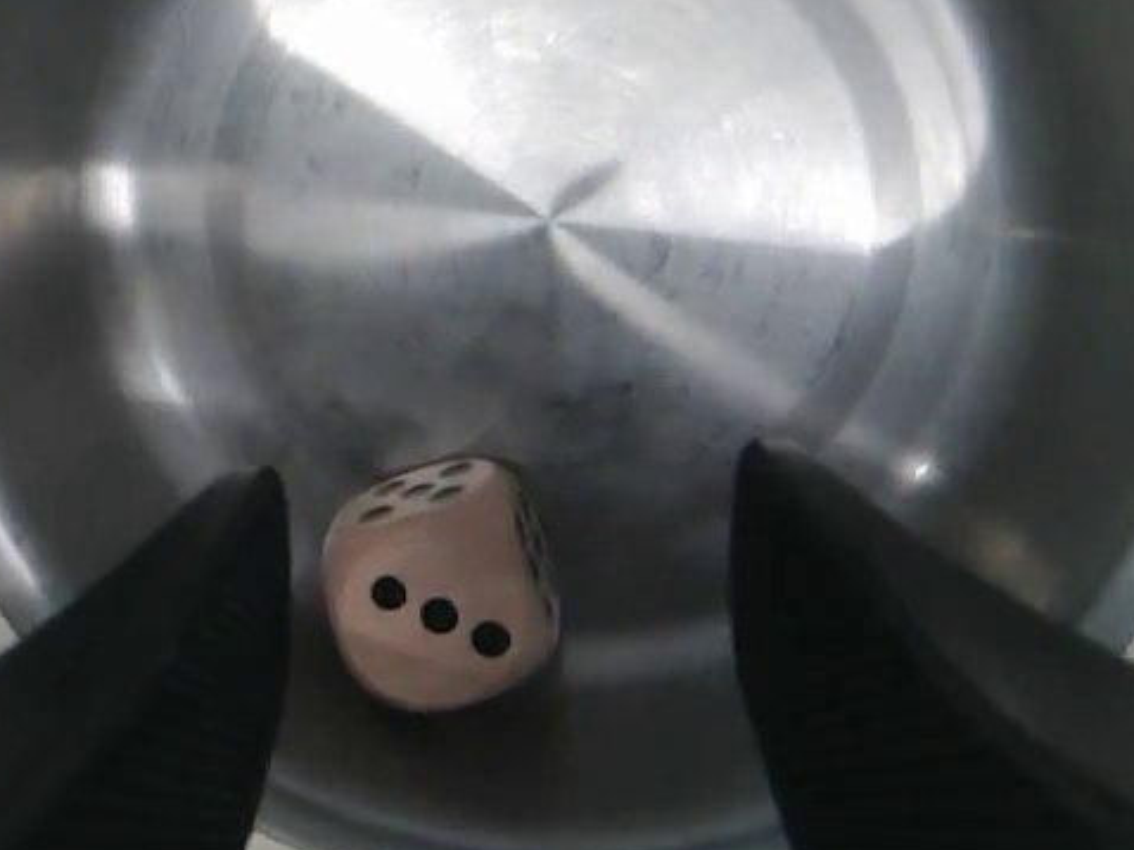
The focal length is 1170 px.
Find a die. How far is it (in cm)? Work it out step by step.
Position in the image: (435, 556)
Endpoints: (410, 470), (468, 703)
Apparent size = sqrt((468 - 410)^2 + (703 - 470)^2) = 240 px
Physical size ≈ 3.7 cm
Depth = focal length * physical size / apparent size = 1170 * 3.7 / 240 = 18.0 cm
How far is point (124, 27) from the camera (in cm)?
18.6
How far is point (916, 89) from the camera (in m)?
0.184
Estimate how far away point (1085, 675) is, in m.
0.073
